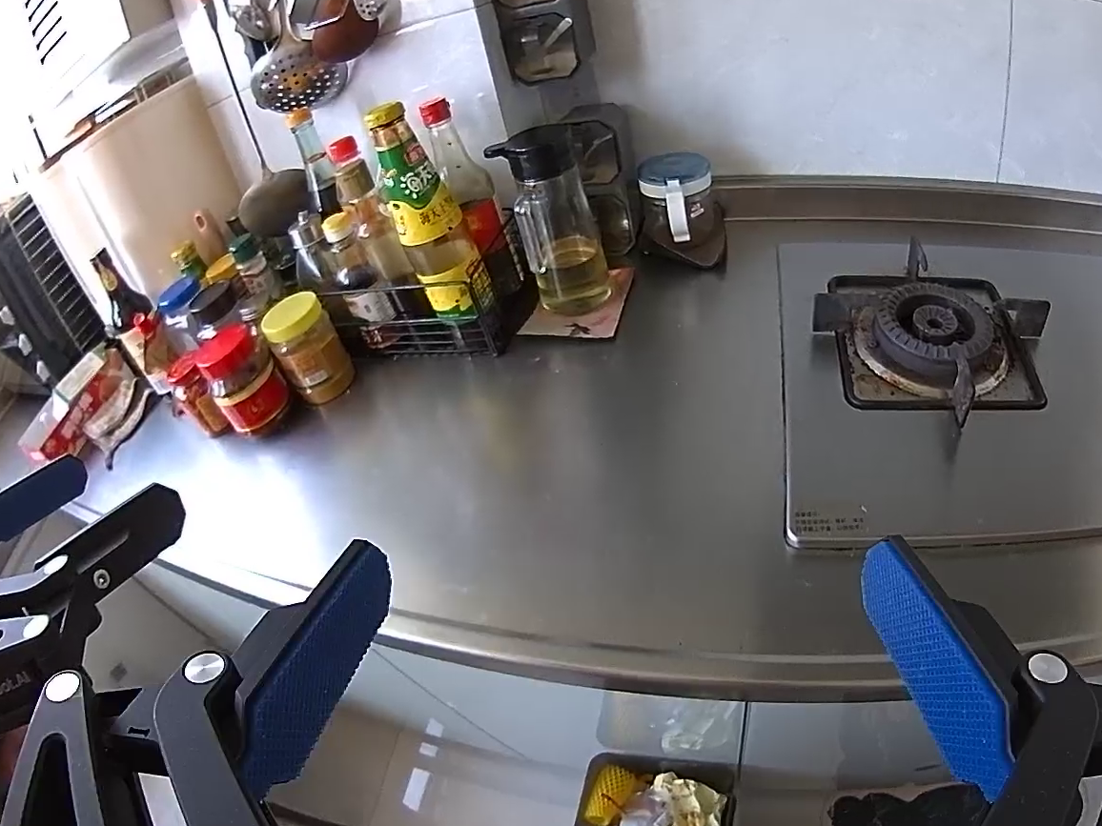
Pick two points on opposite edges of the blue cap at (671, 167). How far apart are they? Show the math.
Actual size ≈ 8.4 cm
Endpoints: (637, 173), (709, 162)
Apparent size = √((709 − 637)² + (173 − 162)²) = 73 px
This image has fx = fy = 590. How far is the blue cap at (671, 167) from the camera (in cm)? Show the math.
Distance = focal length × actual size ÷ apparent size = 590 × 8.4 ÷ 73 = 67.9 cm
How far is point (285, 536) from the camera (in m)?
0.46
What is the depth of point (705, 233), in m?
0.67
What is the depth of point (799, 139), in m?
0.67
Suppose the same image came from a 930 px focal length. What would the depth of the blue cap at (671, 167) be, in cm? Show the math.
Distance = focal length × actual size ÷ apparent size = 930 × 8.4 ÷ 73 = 107.0 cm
